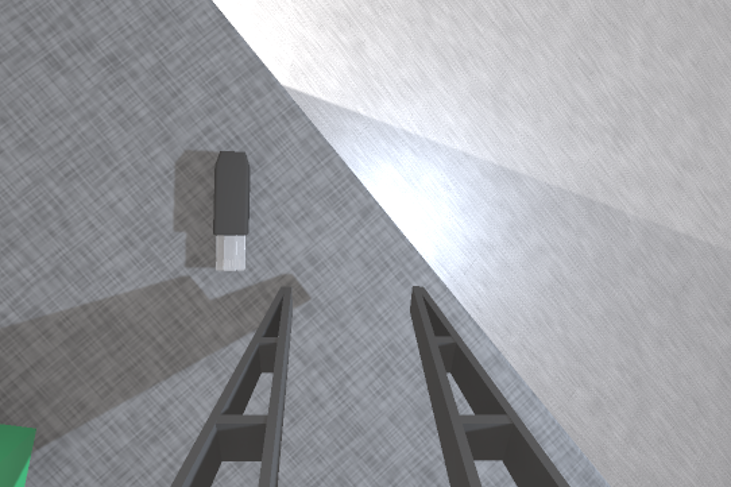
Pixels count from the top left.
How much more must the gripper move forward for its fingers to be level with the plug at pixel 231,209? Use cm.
2.6 cm
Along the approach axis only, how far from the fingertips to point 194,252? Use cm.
2.7 cm
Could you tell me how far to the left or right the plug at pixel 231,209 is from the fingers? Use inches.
Left by 1.9 in
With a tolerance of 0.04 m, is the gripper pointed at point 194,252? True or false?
False
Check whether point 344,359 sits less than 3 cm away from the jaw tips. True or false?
False
